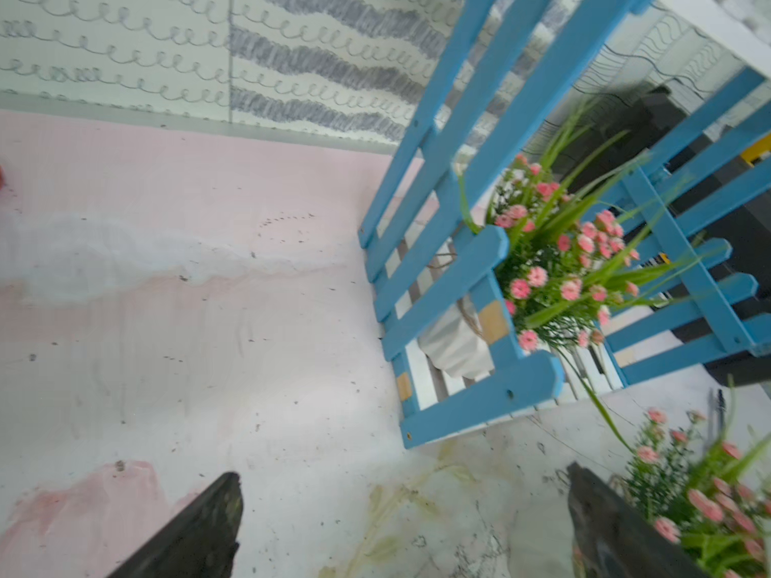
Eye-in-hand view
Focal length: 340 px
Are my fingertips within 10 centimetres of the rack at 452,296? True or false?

false

